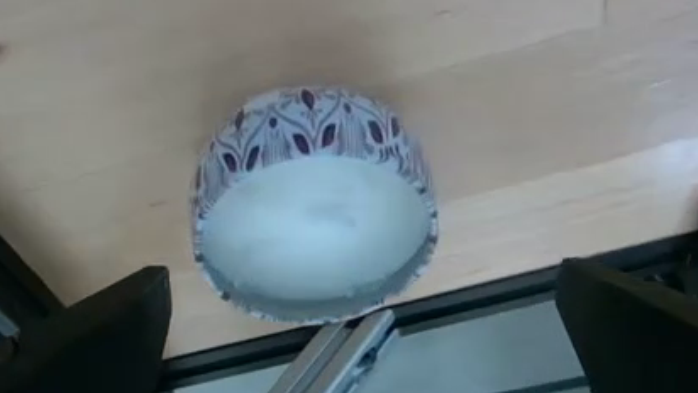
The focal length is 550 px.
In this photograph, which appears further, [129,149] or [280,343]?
[280,343]

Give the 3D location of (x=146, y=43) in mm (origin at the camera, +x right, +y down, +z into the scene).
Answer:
(-52, -39, 135)

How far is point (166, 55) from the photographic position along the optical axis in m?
0.138

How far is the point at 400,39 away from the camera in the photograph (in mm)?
142

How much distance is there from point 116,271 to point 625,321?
15.8 cm

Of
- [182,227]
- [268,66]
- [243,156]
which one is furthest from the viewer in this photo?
[182,227]

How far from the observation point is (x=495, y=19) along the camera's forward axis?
141mm

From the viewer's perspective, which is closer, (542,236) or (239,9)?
(239,9)

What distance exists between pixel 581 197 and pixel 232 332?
0.444ft

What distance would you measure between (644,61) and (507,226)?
65mm

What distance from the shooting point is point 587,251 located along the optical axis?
20.0cm

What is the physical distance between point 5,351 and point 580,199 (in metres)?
0.167

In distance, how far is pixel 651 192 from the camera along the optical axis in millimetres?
185

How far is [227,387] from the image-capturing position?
0.221 m

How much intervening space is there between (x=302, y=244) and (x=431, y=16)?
6.6 cm

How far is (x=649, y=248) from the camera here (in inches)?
7.96

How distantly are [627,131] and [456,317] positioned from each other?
94 millimetres

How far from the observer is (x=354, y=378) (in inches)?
8.23

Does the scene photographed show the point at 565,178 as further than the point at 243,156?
Yes

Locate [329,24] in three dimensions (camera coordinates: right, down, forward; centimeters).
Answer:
(-0.5, -4.3, 13.7)

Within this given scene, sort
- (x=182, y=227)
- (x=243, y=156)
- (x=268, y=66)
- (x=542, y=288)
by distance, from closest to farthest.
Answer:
(x=243, y=156) < (x=268, y=66) < (x=182, y=227) < (x=542, y=288)

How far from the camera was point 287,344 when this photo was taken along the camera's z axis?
21.6 centimetres

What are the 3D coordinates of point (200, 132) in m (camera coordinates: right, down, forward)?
(-0.043, -0.018, 0.154)
